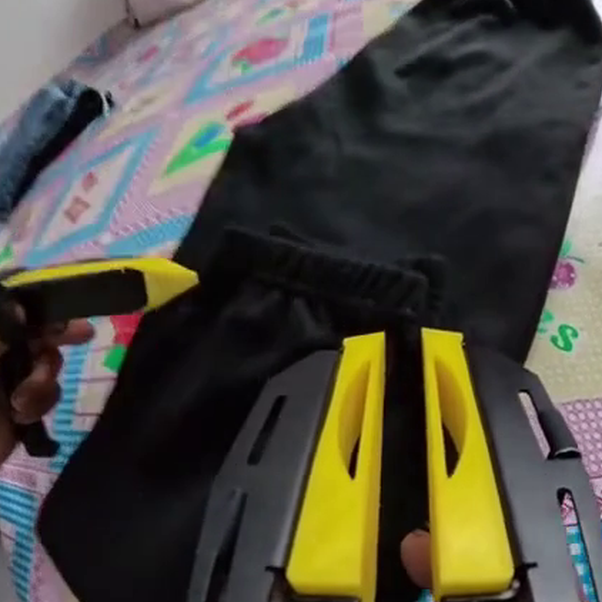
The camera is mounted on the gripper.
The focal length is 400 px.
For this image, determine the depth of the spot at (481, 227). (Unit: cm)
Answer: 21.6 centimeters
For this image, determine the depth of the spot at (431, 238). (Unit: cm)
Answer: 22.4 centimeters
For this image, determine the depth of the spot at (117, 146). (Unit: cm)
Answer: 65.1 centimeters
